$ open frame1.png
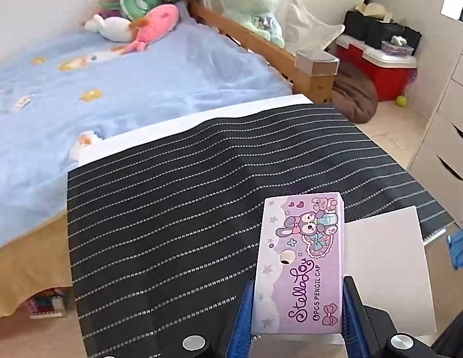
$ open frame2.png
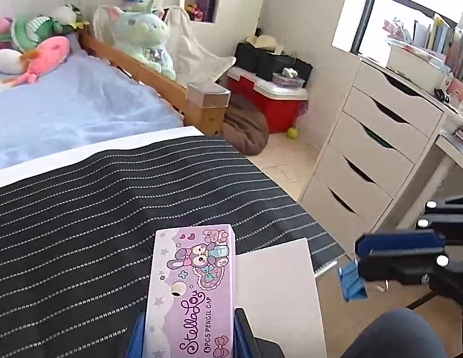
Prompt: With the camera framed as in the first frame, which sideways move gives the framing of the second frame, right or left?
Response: right

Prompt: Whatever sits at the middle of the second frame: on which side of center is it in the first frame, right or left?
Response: right

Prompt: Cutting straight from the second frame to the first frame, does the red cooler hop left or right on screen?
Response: right

